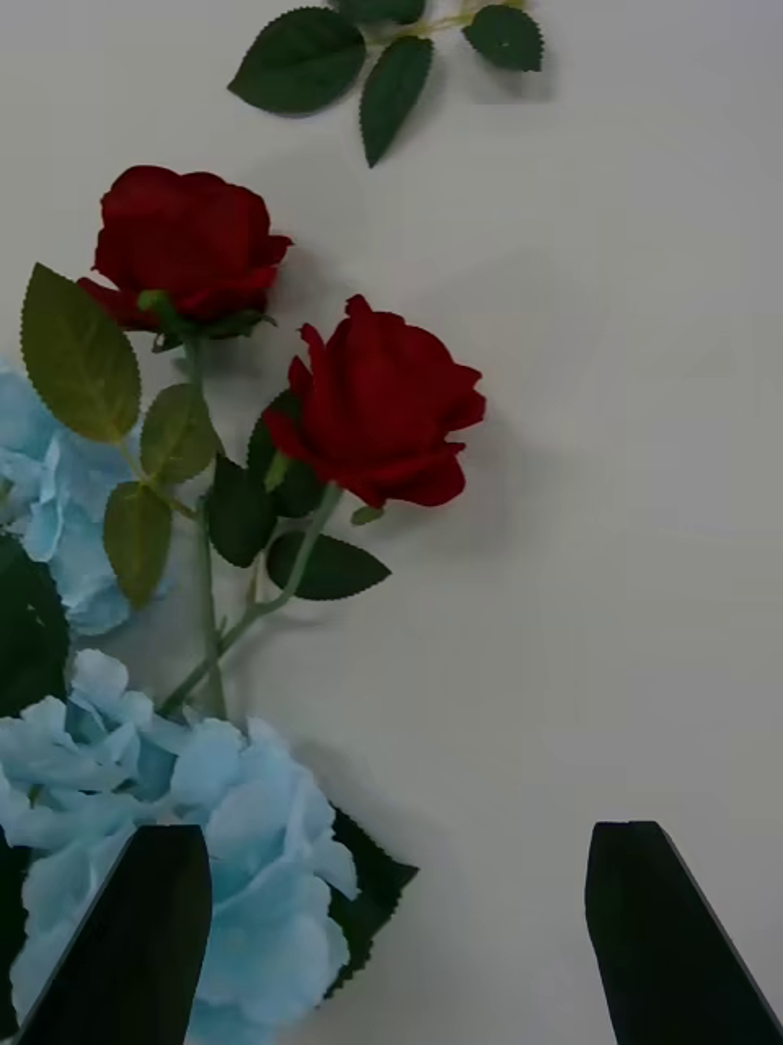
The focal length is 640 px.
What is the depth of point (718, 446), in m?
0.247
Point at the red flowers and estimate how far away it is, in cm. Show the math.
Location: (382, 400)
Endpoints: (338, 488), (424, 332)
Size in the image = sqrt((424 - 338)^2 + (488 - 332)^2) = 178 px
Real size ≈ 6.2 cm
Depth = focal length * real size / size in the image = 640 * 6.2 / 178 = 22.3 cm
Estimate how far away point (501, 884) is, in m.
0.265
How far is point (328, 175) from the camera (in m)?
0.307
